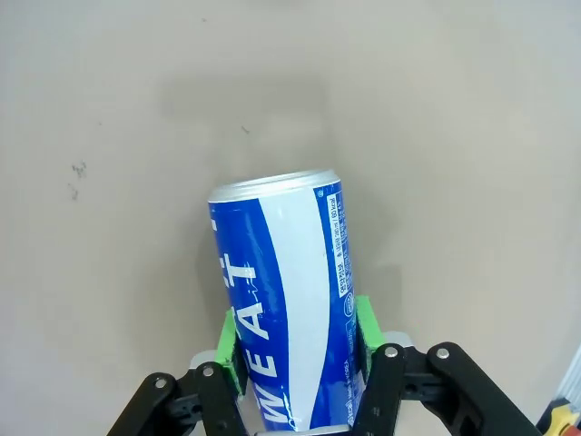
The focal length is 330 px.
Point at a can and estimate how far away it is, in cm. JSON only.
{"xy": [279, 226], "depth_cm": 10.6}
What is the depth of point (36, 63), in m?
0.118
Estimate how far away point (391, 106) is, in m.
0.159
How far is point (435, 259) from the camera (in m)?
0.176
